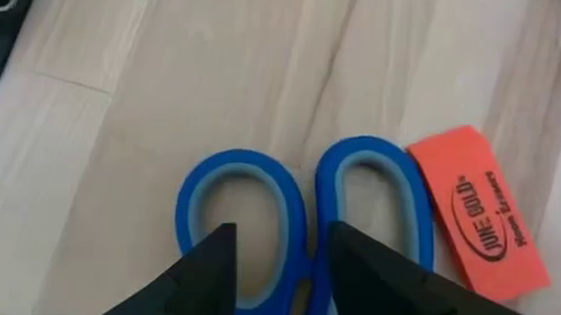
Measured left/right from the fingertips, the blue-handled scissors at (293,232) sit 0.4 cm right.
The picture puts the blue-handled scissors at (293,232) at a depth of 11.4 cm.
